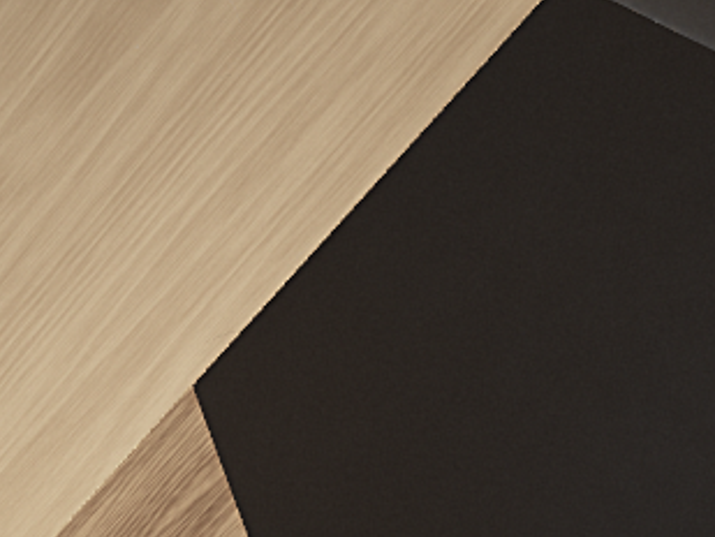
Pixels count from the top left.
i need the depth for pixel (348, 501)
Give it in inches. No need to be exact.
34 in
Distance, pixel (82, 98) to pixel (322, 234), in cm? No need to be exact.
12 cm
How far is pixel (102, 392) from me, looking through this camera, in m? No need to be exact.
0.45 m
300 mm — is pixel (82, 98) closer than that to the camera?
no
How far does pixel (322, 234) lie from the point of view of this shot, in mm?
453 mm
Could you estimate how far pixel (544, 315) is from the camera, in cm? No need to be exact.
82 cm
